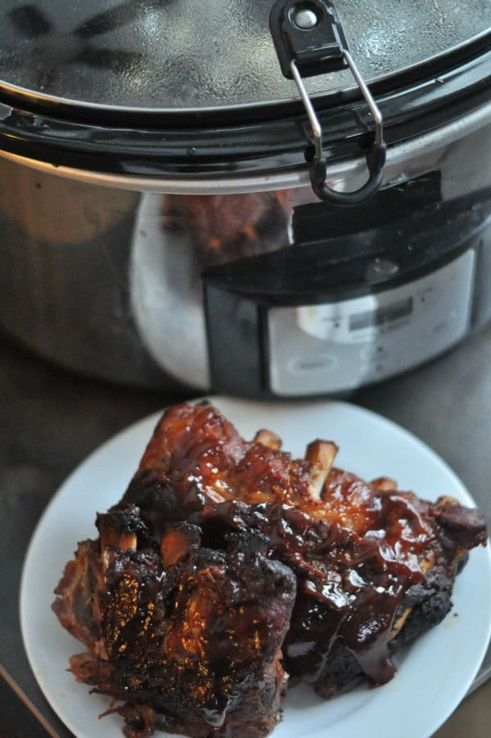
what's the real distance the control button at column 312, row 364 to the digital display screen at column 381, row 315
[cm] Round it. 6 cm
How far does the control button at column 312, row 364 lie from the point of view of this shot in cm? Round it. 84 cm
depth from camera for the slow cooker control panel
[cm] Round it. 82 cm
Estimate the distance between the camera and the surface at column 361, row 511. [cm] Round it. 74 cm
Compute the depth of the digital display screen in camera coordinates. [cm] Round it. 82 cm
Report the point-to-point distance between the surface at column 193, row 192 and the slow cooker control panel at column 368, row 333. [cm] Round it. 16 cm
